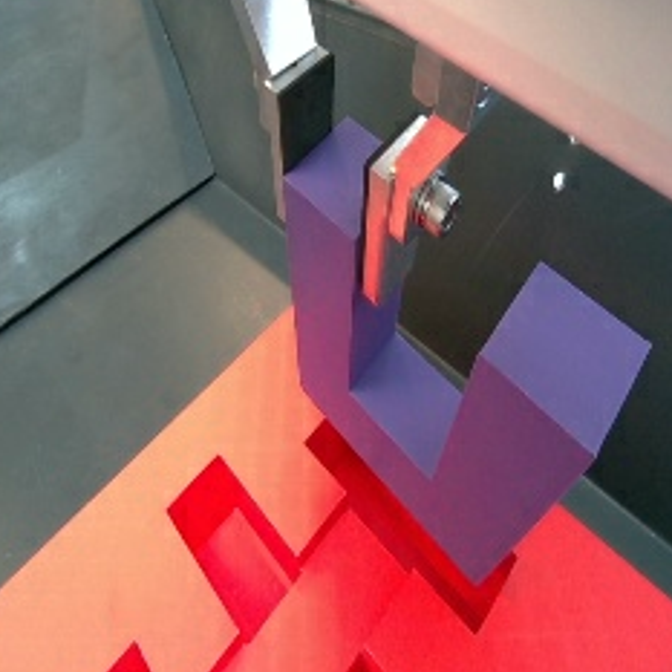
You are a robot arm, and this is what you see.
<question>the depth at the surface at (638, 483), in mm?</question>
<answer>Around 259 mm.</answer>
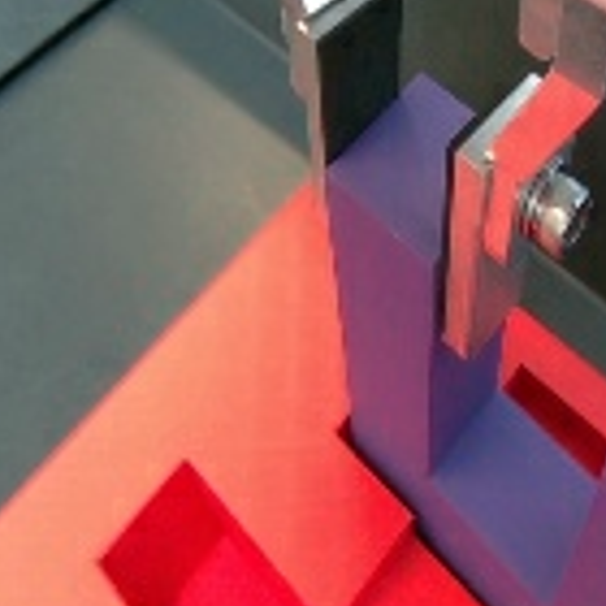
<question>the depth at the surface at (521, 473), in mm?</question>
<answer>Around 174 mm.</answer>
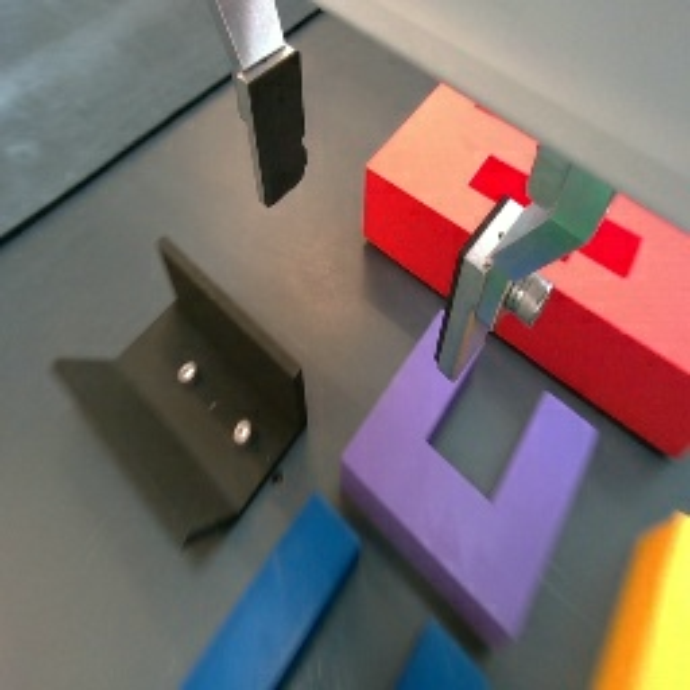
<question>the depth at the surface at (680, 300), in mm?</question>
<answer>Around 234 mm.</answer>
